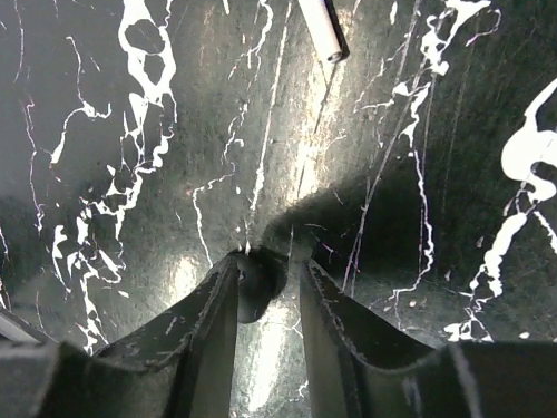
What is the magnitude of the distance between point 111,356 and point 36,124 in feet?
0.521

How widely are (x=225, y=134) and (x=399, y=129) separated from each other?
5.8cm

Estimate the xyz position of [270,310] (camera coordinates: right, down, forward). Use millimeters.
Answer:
(-3, 39, 167)

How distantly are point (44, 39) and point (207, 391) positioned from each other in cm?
15.8

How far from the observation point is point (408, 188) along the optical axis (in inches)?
4.99

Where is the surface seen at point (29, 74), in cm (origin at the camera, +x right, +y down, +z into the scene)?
(-10.6, -5.8, 18.3)

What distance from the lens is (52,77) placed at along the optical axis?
0.177 meters

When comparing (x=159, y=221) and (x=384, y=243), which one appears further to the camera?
(x=159, y=221)

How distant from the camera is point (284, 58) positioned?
13.0 cm

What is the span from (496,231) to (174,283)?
0.416 ft

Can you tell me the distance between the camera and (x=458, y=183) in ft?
0.393

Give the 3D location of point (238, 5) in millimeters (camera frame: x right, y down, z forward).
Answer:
(-12, -61, 131)

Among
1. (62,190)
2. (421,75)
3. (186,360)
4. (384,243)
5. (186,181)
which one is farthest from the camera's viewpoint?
(62,190)

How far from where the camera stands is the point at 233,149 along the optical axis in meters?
0.150

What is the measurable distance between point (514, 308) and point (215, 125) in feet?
0.356

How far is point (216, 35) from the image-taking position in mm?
137

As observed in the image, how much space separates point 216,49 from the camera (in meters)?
0.139

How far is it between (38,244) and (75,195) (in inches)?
1.98

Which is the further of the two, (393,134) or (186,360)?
(393,134)

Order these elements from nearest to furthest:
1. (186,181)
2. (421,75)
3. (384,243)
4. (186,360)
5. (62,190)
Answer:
(186,360), (421,75), (384,243), (186,181), (62,190)

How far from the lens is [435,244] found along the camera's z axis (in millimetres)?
129

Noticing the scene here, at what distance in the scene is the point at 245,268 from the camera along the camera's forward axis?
158 millimetres

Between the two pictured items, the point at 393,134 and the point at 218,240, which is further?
the point at 218,240
